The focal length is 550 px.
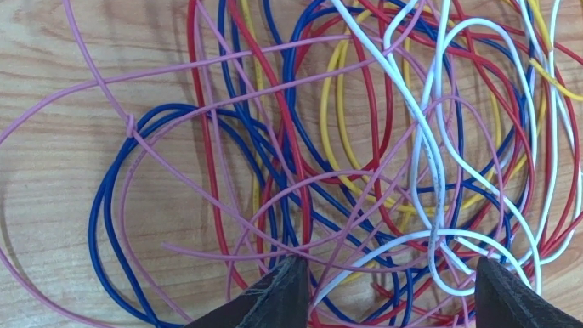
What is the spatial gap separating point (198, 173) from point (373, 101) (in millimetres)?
64

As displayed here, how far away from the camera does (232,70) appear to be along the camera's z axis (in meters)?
0.185

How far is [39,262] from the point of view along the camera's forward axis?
167mm

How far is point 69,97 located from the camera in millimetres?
174

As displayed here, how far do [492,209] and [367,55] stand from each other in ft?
0.244

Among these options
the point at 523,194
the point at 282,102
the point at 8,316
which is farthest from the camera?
the point at 523,194

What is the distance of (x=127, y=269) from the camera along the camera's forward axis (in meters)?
0.169

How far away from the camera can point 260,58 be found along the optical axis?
0.183 m

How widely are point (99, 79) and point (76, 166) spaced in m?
0.026

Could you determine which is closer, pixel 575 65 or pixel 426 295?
pixel 426 295

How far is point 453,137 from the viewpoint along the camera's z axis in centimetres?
20.1

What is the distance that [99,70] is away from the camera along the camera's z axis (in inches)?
6.97

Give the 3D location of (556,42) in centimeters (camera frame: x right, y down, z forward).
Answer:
(10.9, -5.1, 21.6)

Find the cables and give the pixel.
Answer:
[404, 149]

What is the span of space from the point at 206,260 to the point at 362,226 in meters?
0.051

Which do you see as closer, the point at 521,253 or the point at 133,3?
the point at 133,3

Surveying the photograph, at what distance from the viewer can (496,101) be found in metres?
0.208

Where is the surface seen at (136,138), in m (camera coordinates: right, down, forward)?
(-0.045, -0.007, 0.175)
